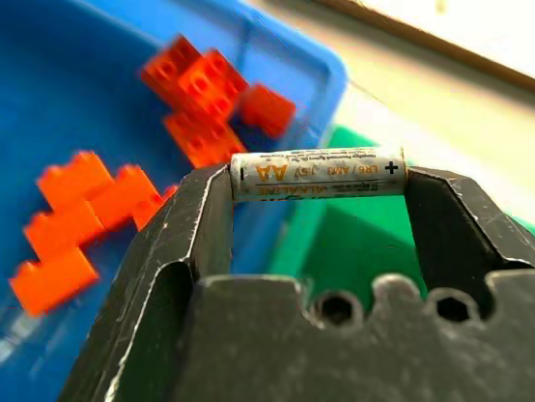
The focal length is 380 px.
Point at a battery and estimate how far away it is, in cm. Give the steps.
Location: (348, 172)
Edges: (231, 177), (406, 169)
Apparent size = √((406 - 231)² + (177 - 169)²) = 175 px
Actual size ≈ 4.8 cm
Distance from the camera = focal length · actual size / apparent size = 380 · 4.8 / 175 = 10.4 cm
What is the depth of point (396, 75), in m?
0.25
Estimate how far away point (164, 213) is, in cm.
7.3
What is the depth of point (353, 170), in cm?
10.5
